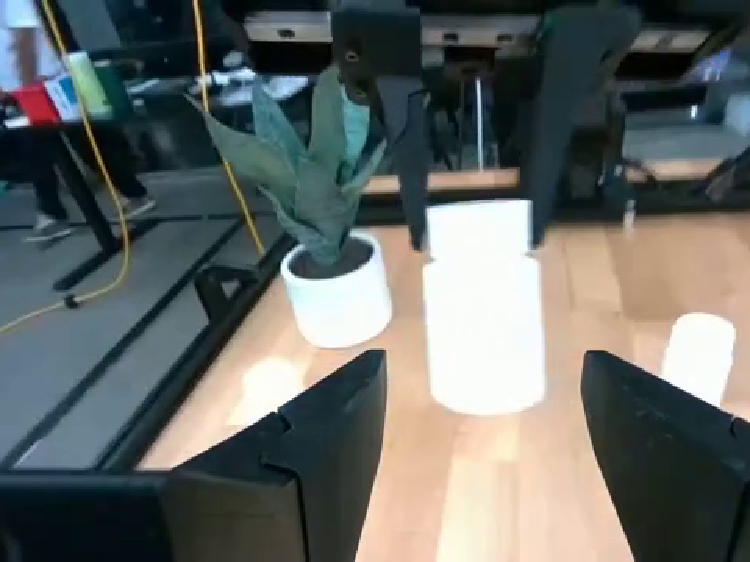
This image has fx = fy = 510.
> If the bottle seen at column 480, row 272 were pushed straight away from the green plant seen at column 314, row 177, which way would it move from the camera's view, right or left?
right
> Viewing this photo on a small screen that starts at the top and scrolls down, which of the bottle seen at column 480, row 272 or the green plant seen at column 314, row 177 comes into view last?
the bottle
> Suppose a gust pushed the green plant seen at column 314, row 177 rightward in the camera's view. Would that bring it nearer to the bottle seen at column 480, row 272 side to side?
yes
